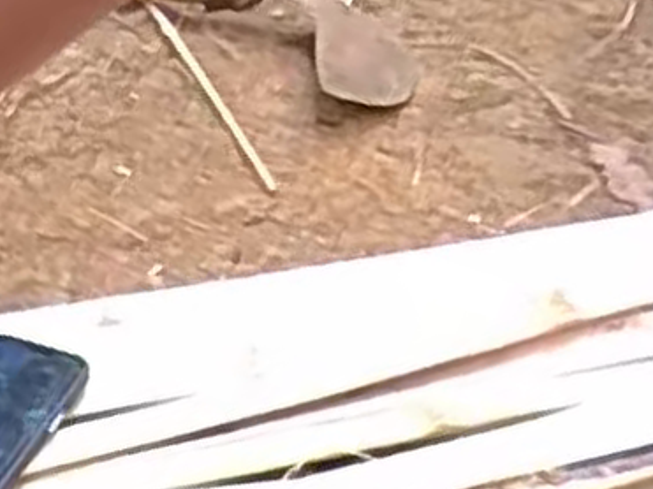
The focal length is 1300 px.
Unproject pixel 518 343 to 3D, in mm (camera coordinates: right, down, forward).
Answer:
(111, 59, 819)

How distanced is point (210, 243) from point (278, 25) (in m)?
0.33

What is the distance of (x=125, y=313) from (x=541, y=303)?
0.26m

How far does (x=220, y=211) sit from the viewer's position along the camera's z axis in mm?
957

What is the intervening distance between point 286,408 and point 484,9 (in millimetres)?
555

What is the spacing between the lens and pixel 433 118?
3.479ft

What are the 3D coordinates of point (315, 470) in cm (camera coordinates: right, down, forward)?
(-0.8, 12.5, 73.9)

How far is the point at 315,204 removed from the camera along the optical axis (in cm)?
96.6

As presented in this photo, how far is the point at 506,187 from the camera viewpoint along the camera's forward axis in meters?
0.99

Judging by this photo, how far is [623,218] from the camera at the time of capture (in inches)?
36.92

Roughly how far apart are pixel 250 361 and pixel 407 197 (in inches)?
8.75

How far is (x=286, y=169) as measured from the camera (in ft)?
3.30

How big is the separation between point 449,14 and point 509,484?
0.58 metres

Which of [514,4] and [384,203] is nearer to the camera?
[384,203]

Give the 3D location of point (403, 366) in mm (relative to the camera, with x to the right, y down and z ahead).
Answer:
(44, 73, 807)

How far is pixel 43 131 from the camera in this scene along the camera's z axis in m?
1.06

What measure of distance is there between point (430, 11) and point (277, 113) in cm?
21.3

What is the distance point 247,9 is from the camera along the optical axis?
119.8 cm

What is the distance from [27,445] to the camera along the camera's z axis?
73.1 cm
